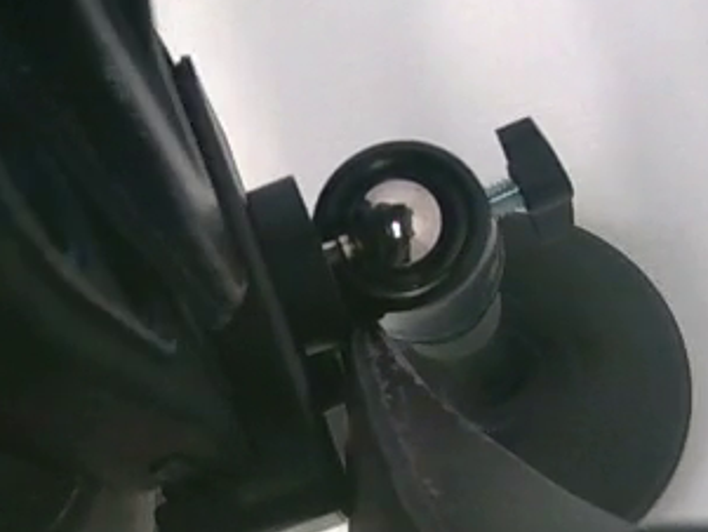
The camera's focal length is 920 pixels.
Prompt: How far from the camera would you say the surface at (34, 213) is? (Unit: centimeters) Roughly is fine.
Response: around 6 centimeters

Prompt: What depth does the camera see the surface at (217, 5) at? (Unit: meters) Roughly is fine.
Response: around 0.37 meters

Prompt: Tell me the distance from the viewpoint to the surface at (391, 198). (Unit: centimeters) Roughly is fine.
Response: around 14 centimeters

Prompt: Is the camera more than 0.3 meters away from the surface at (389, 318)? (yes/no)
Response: no

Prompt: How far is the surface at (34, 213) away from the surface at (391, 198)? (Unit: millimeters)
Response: around 84 millimeters

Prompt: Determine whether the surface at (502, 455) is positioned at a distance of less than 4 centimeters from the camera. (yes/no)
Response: no

